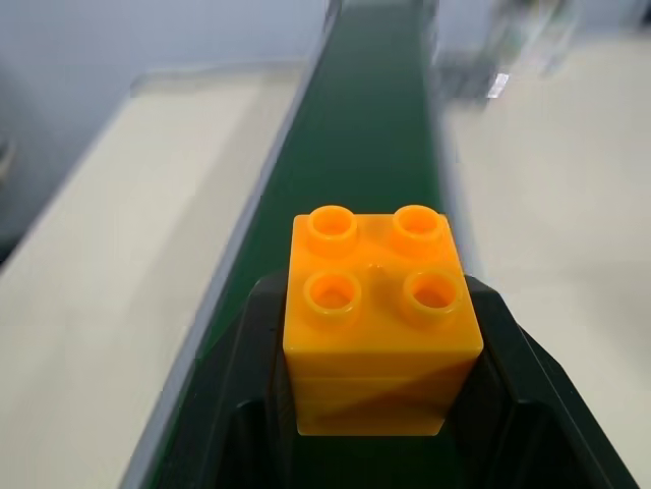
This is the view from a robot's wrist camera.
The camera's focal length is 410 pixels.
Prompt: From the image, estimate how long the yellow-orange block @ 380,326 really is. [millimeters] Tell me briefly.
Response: The longest measurement of the yellow-orange block @ 380,326 is around 44 mm.

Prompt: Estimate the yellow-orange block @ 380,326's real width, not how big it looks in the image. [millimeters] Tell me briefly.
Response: The yellow-orange block @ 380,326 is roughly 31 mm across.

